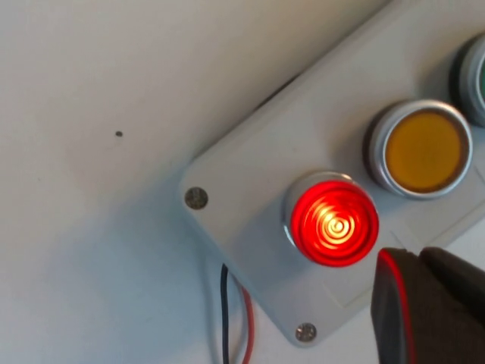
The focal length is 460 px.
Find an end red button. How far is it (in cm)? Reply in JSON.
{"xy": [333, 220], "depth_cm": 12.9}
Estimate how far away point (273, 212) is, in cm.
14.3
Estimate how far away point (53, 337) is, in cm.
21.8
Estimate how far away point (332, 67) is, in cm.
14.1
